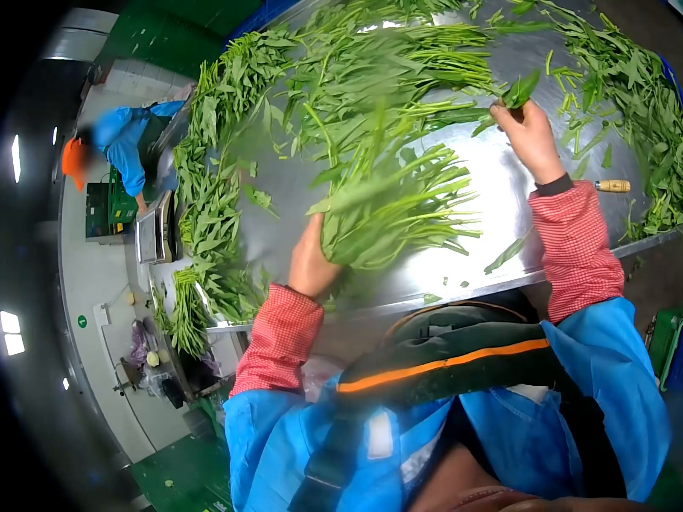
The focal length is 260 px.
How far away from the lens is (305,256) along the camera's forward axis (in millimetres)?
405

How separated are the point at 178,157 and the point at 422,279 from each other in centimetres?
113.3

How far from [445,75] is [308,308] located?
52.1 cm

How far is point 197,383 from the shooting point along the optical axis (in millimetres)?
1706

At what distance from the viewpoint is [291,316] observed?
0.377 metres

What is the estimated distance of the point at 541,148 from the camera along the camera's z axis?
0.221 m

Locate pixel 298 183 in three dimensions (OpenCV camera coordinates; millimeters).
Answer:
(-117, -191, 676)

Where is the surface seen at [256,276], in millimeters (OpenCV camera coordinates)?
(-269, 64, 796)

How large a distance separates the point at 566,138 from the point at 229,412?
787 millimetres

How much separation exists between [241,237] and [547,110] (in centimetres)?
92.2

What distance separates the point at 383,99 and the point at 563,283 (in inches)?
19.99

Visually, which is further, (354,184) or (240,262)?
(240,262)

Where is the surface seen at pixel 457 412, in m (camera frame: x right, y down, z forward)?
(0.091, 0.134, 0.176)

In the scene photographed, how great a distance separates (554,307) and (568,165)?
318 mm

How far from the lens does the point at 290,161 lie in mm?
688

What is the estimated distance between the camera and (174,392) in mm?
1426

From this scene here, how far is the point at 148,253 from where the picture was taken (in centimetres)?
108.8

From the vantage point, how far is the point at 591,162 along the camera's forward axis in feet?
1.040

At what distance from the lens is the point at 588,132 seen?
1.009 ft
